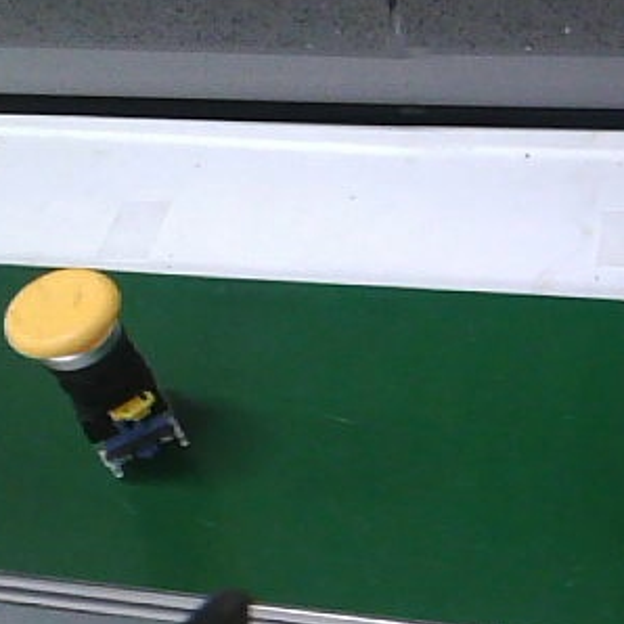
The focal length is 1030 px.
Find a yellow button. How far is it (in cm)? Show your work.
Position in the image: (63, 317)
Edge pixels: (5, 322), (121, 303)
Apparent span = sqrt((121 - 5)^2 + (322 - 303)^2) = 118 px
True span: about 3.6 cm
Distance from the camera = focal length * true span / apparent span = 1030 * 3.6 / 118 = 31.4 cm
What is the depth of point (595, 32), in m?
0.531
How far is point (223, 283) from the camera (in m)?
0.443
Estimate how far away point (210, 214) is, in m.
0.584
